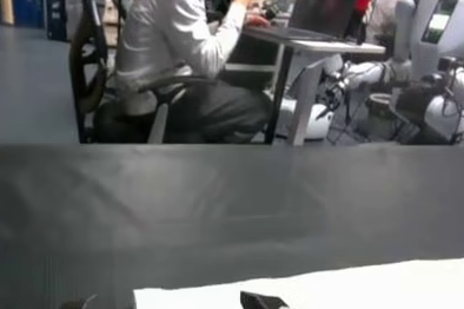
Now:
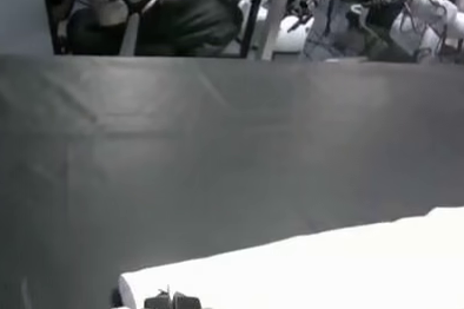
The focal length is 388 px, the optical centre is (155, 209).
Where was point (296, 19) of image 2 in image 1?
[323, 107]
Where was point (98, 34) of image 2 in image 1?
[125, 125]
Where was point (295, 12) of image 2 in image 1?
[322, 100]
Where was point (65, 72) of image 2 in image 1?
[103, 165]
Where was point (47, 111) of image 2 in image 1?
[81, 217]
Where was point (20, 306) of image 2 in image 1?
out of view
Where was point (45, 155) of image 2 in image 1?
[78, 286]
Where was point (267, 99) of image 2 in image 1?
[366, 196]
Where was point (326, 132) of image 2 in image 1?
out of view
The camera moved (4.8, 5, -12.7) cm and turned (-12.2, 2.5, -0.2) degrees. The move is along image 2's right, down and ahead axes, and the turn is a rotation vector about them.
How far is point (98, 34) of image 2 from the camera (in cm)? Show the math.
Same point in image 1: (125, 125)
Lens distortion: small
Corrected for the turn = (125, 125) rotated by (12.2, -2.5, 0.2) degrees = (105, 32)
Disparity in x = 105 - 98 = 7 px, too small to triangulate
Estimated depth ≈ 154.6 cm
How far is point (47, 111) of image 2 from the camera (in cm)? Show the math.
Same point in image 1: (81, 217)
Lens distortion: small
Corrected for the turn = (81, 217) rotated by (12.2, -2.5, 0.2) degrees = (62, 133)
Disparity in y = 133 - 111 = 22 px
Pixels from centre = 133 - 209 = -76 px
Depth = (focal length · move down - pixels from centre · move ahead) / disparity = (388 · 5 - (-76) · (-12.7)) / 22 = (1940 - 965.2) / 22 = 974.8 / 22 = 44.3 cm
